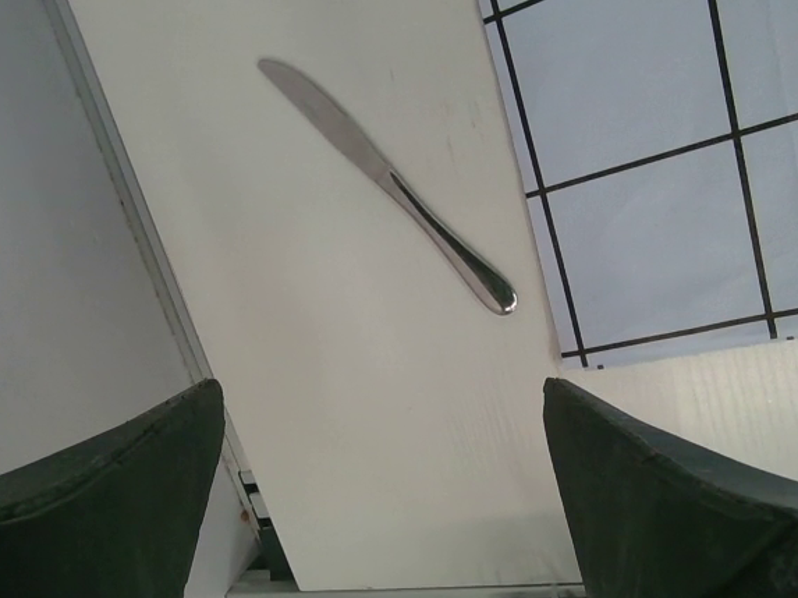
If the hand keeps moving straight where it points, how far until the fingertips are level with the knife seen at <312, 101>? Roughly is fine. 20 cm in the pointing direction.
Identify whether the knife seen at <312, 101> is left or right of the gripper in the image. For the knife seen at <312, 101>, it's left.
